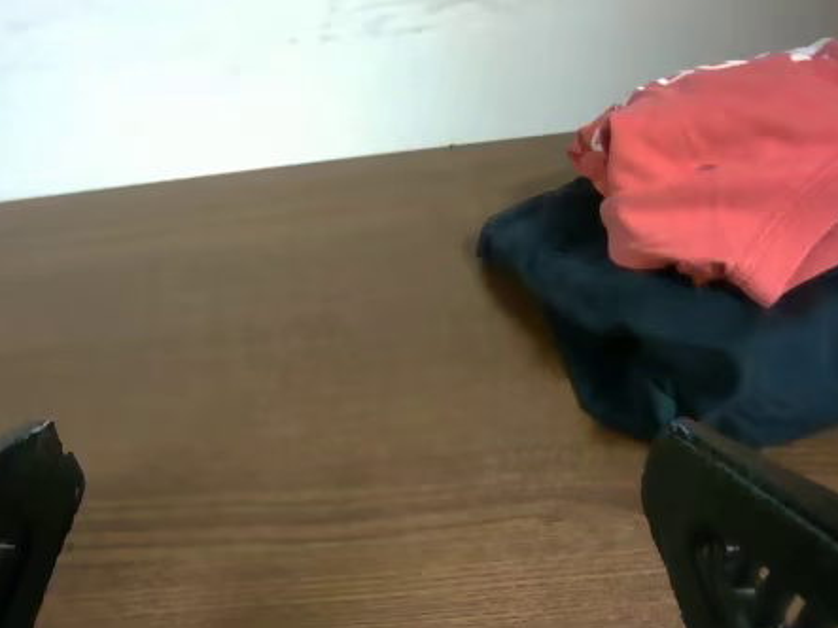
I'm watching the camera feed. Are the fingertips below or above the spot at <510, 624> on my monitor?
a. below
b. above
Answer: b. above
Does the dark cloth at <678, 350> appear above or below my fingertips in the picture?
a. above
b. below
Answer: a. above
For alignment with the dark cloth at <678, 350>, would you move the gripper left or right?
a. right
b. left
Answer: a. right
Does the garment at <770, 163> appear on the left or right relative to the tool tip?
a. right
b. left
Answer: a. right
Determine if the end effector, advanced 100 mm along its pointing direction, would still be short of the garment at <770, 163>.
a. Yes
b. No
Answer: a. Yes
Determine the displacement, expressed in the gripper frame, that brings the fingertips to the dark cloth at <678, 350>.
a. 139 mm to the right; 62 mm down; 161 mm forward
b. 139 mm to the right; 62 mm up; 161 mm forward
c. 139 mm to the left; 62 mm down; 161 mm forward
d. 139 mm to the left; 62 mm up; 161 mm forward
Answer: a. 139 mm to the right; 62 mm down; 161 mm forward
